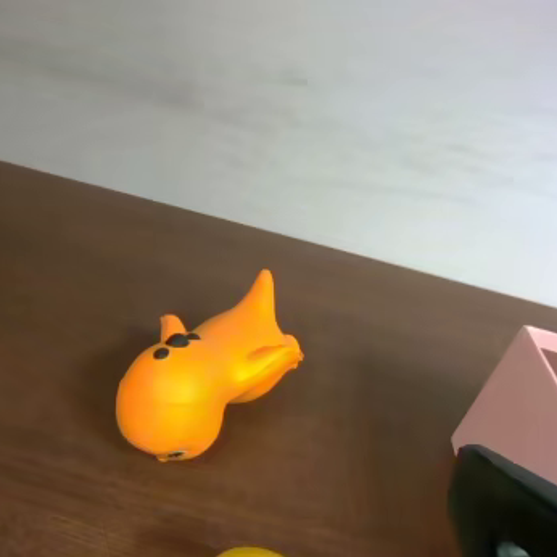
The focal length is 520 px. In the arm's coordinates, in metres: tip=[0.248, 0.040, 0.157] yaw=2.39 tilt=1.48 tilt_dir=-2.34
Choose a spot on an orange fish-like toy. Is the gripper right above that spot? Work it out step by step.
Orange fish-like toy: pixel (198, 379)
Spot straight below the gripper: below the picture
Error right in the picture ≈ 0.018 m
Error up in the picture ≈ 0.156 m
Picture right, in the arm's axes = (cos(yaw), sin(yaw)) = (cos(2.39), sin(2.39)) = (-0.731, 0.683)
Picture up, in the arm's axes = (-sin(yaw), cos(yaw)) = (-0.683, -0.731)
Move = error right × picture right + error up × picture up = 0.018 × (-0.731, 0.683) + 0.156 × (-0.683, -0.731) = (-0.120, -0.102) m
New position = tip + move = (0.248, 0.040) + (-0.120, -0.102) = (0.128, -0.062) m
Length of the move = √((-0.120)² + (-0.102)²) = 0.157 m
Lined up (within 0.02 m)? 0.157 ≥ 0.02, so no
